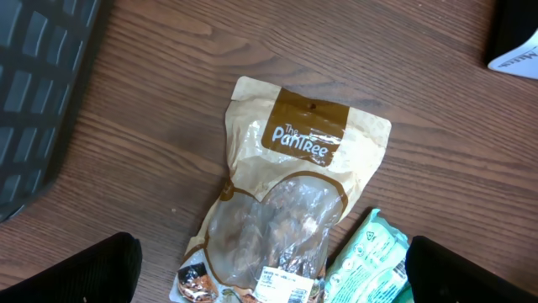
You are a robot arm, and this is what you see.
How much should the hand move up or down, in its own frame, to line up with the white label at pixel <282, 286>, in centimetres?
Move the gripper 14.7 cm down.
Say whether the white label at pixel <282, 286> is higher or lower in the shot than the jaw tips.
The white label at pixel <282, 286> is lower in the shot.
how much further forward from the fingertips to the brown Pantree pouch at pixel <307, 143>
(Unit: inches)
6.2 in more.
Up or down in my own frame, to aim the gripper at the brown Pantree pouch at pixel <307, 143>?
It's down in the gripper's frame.
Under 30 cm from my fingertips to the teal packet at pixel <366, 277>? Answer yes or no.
Yes
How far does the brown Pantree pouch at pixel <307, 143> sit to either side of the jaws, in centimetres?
Should be 3.5 cm to the right.
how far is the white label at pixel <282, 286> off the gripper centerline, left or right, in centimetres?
1.2 cm to the right.
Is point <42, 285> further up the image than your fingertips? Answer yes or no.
No.
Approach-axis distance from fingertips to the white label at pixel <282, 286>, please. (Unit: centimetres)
Something like 9.9 cm.
